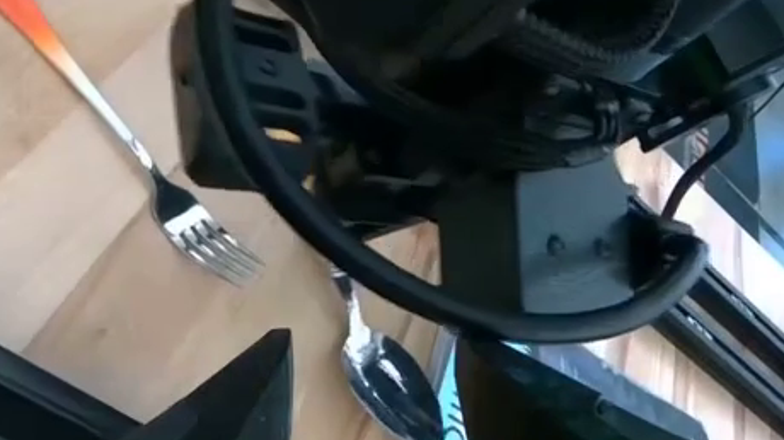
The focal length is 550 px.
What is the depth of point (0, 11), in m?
0.229
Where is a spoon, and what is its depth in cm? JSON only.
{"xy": [384, 382], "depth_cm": 24.8}
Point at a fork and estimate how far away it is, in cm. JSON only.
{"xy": [130, 138], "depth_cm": 24.0}
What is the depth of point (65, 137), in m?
0.226
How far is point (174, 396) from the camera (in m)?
0.213
